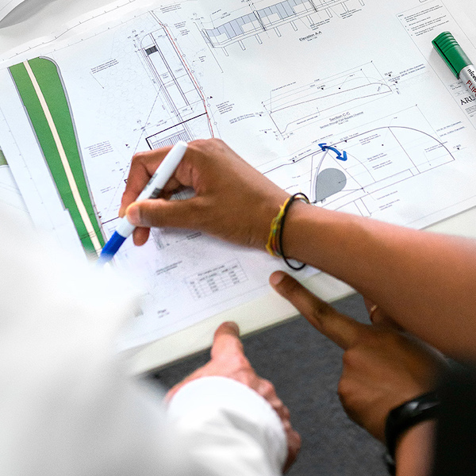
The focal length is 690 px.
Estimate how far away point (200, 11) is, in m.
0.65
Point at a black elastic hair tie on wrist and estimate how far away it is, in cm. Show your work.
Location: (282, 229)
Opposite edges: (288, 265), (294, 193)
Apparent size = sqrt((294 - 288)^2 + (265 - 193)^2) = 72 px
Physical size ≈ 6.1 cm
Distance from the camera = focal length * physical size / apparent size = 690 * 6.1 / 72 = 58.5 cm
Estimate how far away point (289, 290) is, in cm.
56.1
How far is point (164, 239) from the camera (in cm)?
58.5
